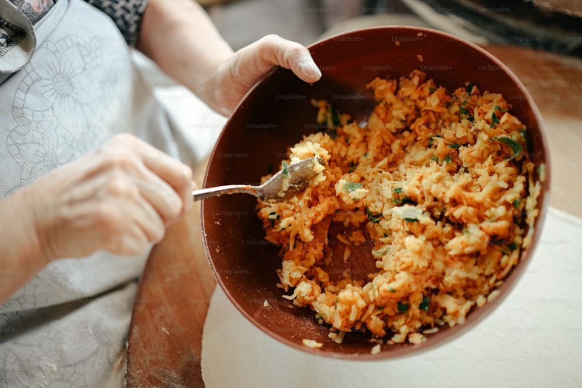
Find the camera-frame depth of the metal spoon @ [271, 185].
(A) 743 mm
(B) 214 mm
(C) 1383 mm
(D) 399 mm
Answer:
D
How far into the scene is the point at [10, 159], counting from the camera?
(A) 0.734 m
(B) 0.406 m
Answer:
B
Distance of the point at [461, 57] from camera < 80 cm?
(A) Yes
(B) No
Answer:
A
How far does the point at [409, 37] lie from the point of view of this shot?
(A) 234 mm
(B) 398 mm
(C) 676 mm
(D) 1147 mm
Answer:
B
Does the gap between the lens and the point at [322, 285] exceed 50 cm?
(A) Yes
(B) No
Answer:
B
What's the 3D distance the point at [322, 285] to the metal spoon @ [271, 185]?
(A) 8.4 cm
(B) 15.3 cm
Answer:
A
